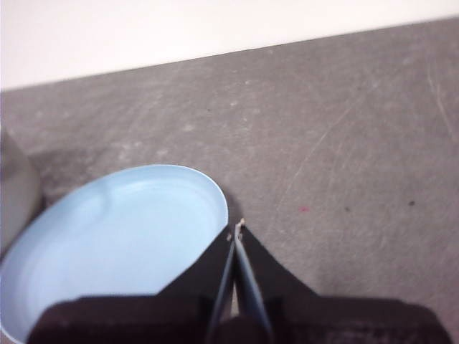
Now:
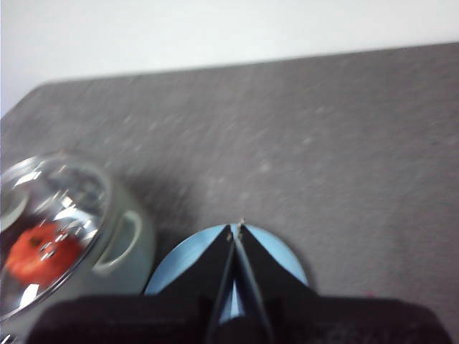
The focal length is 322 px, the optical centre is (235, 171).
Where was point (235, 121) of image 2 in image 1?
[159, 99]
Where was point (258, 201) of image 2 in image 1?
[178, 154]
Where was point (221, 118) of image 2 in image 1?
[145, 99]
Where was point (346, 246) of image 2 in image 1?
[276, 175]
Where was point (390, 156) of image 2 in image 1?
[318, 102]
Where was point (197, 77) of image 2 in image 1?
[124, 76]
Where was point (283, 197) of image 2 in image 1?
[207, 147]
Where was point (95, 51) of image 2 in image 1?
[14, 59]
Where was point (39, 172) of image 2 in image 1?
out of view
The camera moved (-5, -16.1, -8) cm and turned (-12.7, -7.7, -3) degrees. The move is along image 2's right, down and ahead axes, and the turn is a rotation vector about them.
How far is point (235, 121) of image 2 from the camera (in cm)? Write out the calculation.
Match in image 1: (159, 99)
Lens distortion: small
Corrected for the turn = (159, 99) rotated by (12.7, 7.7, 3) degrees = (206, 18)
Shift in y = 18 - 121 = -103 px
Pixels from centre = 18 - 171 = -153 px
Depth = (focal length * move down - pixels from centre * move ahead) / shift = (322 * (-16.1) - (-153) * (-8)) / (-103) = (-5184.2 - 1224) / (-103) = -6408.2 / (-103) = 62.2 cm
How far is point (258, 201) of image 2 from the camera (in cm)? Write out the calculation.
Match in image 1: (178, 154)
Lens distortion: small
Corrected for the turn = (178, 154) rotated by (12.7, 7.7, 3) degrees = (224, 79)
Shift in y = 79 - 201 = -122 px
Pixels from centre = 79 - 171 = -92 px
Depth = (focal length * move down - pixels from centre * move ahead) / shift = (322 * (-16.1) - (-92) * (-8)) / (-122) = (-5184.2 - 736) / (-122) = -5920.2 / (-122) = 48.5 cm
